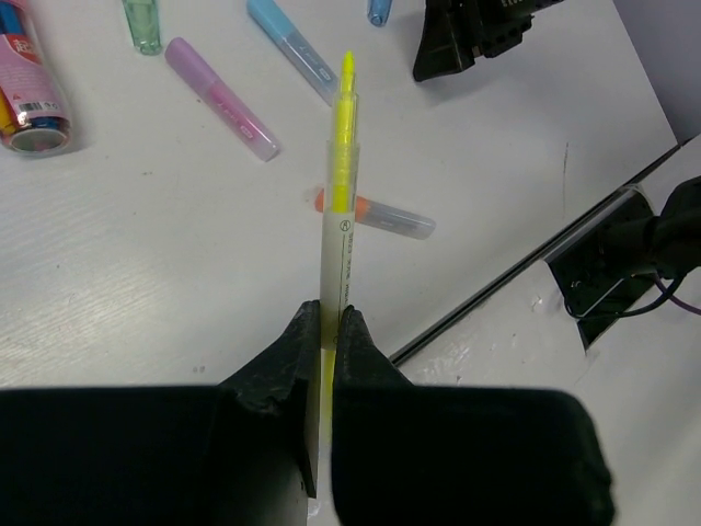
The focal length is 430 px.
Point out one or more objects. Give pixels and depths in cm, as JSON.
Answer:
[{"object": "pen", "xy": [341, 208], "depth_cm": 13.7}, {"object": "desk", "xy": [131, 296], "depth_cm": 32.3}]

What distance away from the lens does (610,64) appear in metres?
0.578

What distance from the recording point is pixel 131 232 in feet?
1.078

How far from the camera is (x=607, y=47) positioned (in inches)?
22.80

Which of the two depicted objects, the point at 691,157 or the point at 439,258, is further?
the point at 691,157

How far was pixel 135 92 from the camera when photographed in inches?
13.43

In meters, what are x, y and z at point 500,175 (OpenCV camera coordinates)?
(0.167, -0.102, 0.479)

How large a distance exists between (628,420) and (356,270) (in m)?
0.395

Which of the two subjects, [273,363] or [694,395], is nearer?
[273,363]

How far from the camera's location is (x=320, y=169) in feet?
1.299

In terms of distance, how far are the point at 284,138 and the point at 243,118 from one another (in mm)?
41

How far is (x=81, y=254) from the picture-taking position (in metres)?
0.313

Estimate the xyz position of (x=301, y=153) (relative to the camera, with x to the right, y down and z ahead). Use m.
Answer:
(-0.044, -0.102, 0.390)

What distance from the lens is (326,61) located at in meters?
0.412

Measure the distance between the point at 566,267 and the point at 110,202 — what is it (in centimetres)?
46.2

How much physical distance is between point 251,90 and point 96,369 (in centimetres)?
26.0

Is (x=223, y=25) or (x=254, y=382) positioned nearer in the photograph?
(x=254, y=382)

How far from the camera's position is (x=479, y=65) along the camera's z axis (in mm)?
486
